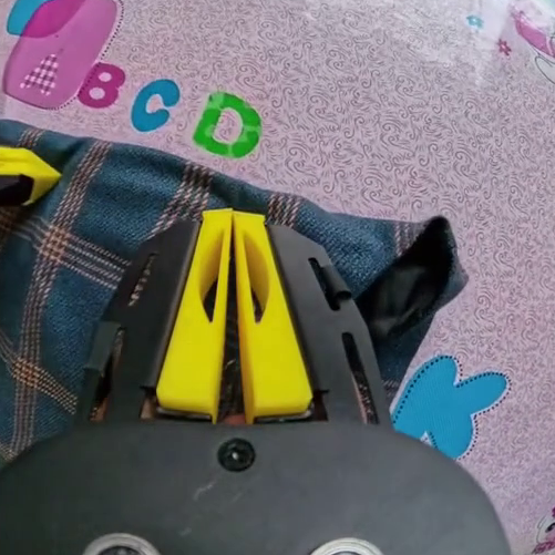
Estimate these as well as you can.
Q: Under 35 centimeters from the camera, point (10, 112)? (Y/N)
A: Y
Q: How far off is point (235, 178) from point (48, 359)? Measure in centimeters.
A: About 17.2 centimeters.
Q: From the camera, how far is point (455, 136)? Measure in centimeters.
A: Its depth is about 16.9 centimeters.
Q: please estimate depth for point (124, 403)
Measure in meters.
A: It's about 0.058 meters away.
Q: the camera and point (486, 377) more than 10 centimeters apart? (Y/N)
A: Y
